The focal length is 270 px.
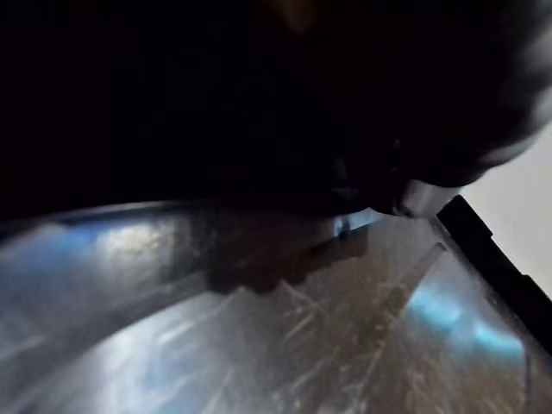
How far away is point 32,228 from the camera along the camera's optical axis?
0.069 m

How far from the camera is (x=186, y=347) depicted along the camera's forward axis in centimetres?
8.2

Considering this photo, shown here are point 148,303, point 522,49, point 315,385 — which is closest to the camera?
point 522,49

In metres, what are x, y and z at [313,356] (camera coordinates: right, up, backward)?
(0.013, -0.054, -0.108)

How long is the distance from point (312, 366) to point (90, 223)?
0.092 m

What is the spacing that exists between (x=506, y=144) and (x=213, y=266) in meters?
0.096

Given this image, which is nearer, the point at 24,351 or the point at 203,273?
the point at 24,351

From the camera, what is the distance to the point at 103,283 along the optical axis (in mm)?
76

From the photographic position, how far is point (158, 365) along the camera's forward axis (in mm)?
77

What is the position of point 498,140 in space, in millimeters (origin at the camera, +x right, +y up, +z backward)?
(58, 22, -72)

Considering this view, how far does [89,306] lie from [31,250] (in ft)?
0.065

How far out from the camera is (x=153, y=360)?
0.076 meters

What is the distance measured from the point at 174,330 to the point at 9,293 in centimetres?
4.0

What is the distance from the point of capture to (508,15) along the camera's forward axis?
5.0 centimetres

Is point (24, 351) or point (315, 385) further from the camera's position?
point (315, 385)

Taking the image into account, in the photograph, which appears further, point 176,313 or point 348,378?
point 348,378

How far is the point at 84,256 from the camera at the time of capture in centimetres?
7.5

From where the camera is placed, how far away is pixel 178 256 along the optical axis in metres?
0.090

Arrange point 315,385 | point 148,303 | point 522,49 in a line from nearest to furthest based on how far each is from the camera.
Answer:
point 522,49, point 148,303, point 315,385

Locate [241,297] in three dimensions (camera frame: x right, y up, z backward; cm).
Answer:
(-1.5, -2.8, -9.9)

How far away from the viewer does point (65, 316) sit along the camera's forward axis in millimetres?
69

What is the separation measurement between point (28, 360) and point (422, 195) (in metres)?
0.126

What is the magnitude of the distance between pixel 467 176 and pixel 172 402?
11.2 cm
